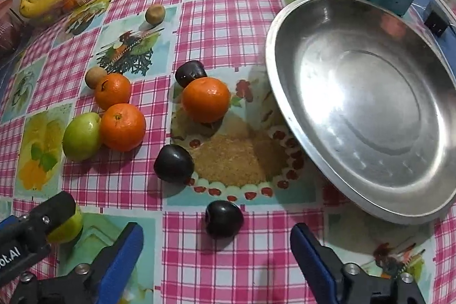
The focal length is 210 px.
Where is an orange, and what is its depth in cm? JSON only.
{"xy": [205, 100], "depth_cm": 14.4}
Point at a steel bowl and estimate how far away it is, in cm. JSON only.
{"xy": [366, 97], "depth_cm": 15.3}
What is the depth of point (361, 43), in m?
0.163
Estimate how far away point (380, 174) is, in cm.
13.7
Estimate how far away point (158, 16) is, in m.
0.195
